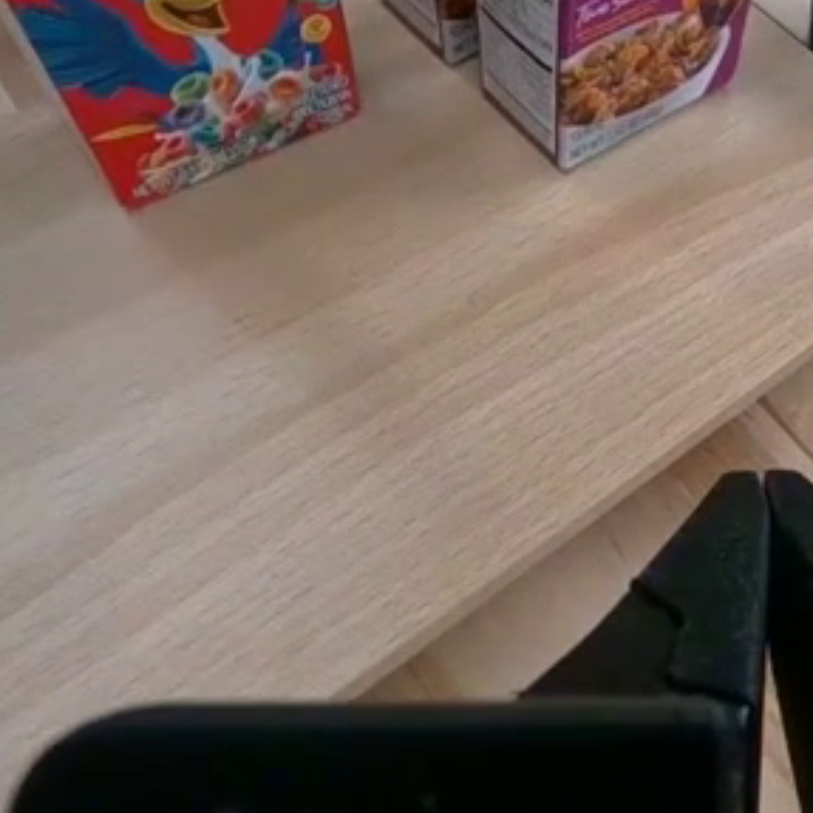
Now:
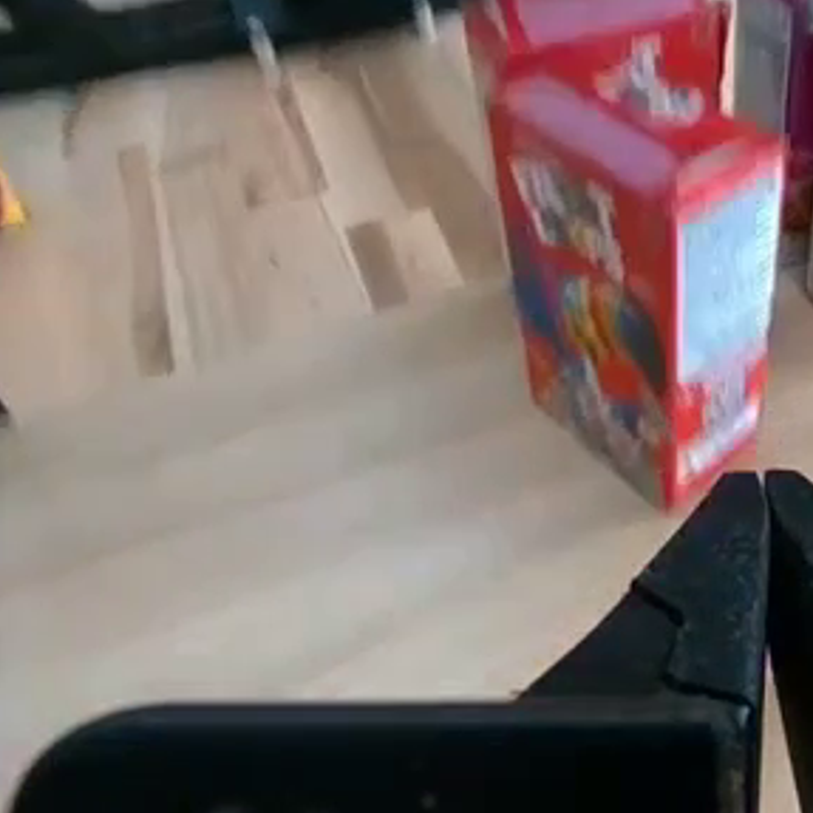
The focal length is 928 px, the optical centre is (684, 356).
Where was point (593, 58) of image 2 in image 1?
out of view
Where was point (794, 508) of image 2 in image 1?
on the gripper
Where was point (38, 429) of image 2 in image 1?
out of view
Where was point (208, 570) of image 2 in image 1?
out of view
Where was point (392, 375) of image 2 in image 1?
out of view
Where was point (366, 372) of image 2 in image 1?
out of view
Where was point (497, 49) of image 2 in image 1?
out of view
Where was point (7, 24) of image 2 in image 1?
out of view
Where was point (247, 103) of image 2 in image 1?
out of view
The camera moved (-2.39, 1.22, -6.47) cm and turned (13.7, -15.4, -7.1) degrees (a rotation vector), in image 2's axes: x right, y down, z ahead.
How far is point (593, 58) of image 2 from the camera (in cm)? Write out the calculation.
In image 1: out of view, so can't triangulate
Depth ≈ 27.8 cm
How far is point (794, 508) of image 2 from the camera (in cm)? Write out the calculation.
In image 1: it moves with the camera, so can't triangulate
Depth ≈ 9.3 cm
